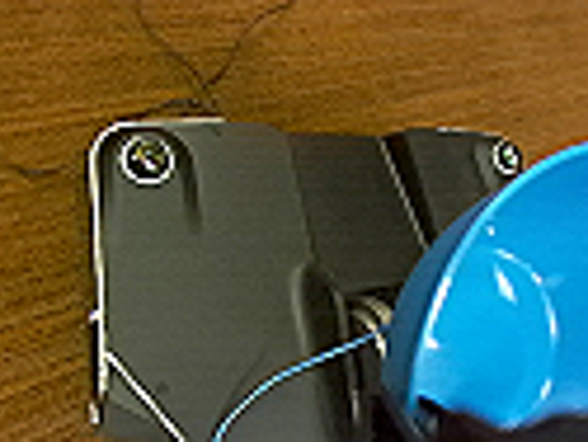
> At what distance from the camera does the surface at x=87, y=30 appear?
roughly 769 mm
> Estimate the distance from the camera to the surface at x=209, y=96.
roughly 760 mm
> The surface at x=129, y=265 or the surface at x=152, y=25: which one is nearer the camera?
the surface at x=129, y=265
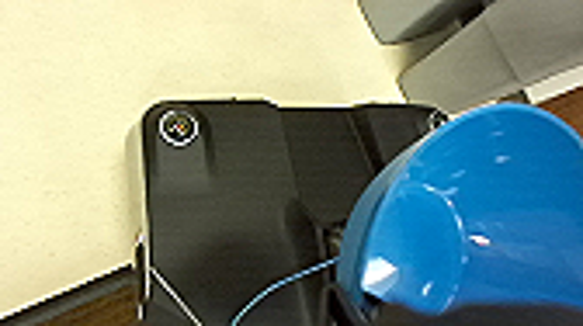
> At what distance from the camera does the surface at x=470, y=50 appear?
roughly 880 mm
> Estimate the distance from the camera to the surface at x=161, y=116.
roughly 474 mm
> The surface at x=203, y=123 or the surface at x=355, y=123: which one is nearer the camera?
the surface at x=203, y=123
